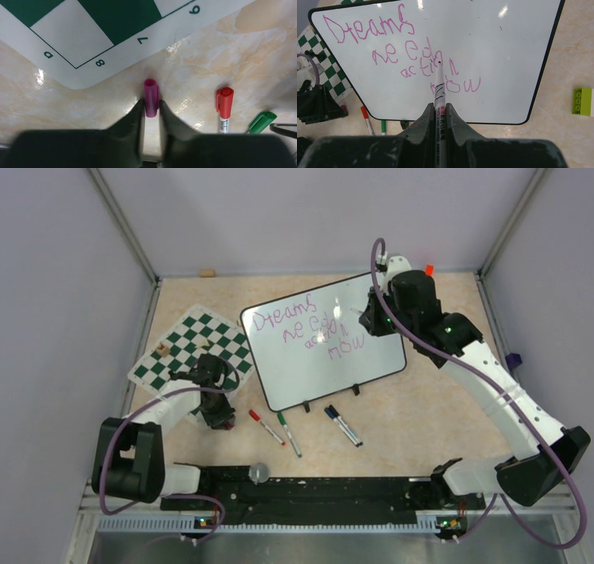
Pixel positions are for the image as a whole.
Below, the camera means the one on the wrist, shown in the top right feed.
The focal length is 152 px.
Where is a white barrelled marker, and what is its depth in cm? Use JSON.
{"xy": [439, 84], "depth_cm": 14.7}
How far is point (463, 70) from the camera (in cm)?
29.3
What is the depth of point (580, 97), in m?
0.350
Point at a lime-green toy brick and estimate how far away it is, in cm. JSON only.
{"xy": [582, 101], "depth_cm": 34.0}
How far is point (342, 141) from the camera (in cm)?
3.4
